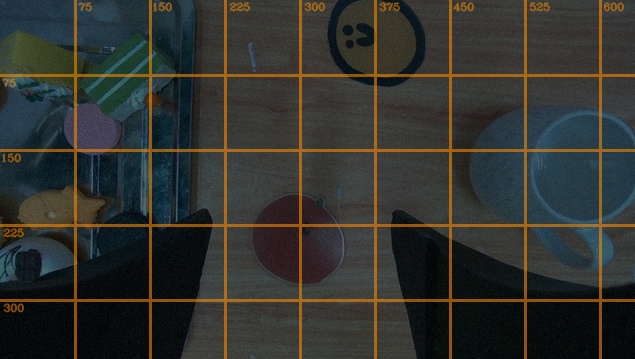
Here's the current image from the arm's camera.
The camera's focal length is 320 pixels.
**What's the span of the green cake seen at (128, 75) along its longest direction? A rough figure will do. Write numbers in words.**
Six centimetres

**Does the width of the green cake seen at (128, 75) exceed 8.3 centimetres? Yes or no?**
No

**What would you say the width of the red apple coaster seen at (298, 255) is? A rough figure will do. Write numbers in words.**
Eight centimetres

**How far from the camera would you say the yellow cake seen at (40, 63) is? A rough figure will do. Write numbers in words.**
Twenty-four centimetres

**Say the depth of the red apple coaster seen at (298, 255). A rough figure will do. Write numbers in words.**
Thirty centimetres

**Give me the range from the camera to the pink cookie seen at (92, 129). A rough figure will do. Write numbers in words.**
Twenty-seven centimetres

